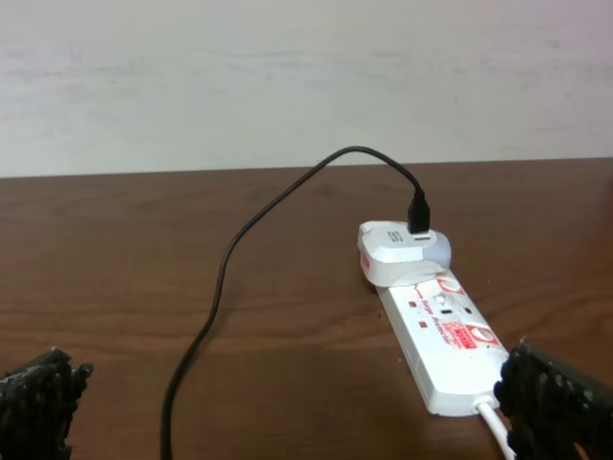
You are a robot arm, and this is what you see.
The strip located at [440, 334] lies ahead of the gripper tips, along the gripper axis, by 17 cm.
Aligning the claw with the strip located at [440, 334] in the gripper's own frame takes 11 cm to the right and 12 cm down.
